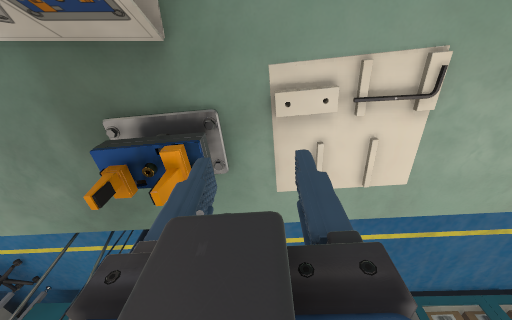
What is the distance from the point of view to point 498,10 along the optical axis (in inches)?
8.55

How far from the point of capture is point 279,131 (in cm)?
29.0

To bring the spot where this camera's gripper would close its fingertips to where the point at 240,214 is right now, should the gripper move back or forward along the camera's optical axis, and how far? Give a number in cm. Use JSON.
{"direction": "back", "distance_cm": 10.3}

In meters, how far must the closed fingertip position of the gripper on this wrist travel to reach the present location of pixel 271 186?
0.187

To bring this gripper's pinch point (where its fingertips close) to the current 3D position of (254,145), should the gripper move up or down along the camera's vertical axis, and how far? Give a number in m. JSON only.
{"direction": "up", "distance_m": 0.028}

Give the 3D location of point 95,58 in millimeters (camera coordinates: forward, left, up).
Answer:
(253, 191, 121)

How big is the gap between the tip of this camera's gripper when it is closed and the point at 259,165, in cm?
16.3

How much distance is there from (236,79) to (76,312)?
0.808 feet

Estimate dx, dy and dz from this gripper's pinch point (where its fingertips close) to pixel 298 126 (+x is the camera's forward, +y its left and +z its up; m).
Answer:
(0.127, -0.059, 0.052)

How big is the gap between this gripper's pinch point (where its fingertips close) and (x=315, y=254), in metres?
0.096

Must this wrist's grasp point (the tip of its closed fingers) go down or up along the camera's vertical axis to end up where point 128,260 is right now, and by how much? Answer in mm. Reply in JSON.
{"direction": "down", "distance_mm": 27}

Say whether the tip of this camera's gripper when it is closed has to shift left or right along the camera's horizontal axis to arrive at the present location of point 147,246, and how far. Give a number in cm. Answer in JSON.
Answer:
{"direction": "left", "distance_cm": 4.3}

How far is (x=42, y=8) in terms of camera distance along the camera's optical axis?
187mm

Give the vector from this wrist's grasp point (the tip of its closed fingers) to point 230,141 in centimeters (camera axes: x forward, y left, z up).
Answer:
(14.4, 3.5, 3.4)

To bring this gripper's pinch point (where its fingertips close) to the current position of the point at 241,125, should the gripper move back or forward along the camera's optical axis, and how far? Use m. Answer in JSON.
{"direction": "forward", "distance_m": 0.131}

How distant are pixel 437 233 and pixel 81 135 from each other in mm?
2113

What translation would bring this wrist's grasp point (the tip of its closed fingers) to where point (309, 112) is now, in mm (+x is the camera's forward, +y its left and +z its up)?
(103, -67, 66)

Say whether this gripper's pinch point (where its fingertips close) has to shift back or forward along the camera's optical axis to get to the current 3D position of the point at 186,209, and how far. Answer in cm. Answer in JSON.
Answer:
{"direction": "back", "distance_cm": 5.1}

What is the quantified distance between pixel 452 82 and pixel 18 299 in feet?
12.399

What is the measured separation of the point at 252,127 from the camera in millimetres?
290
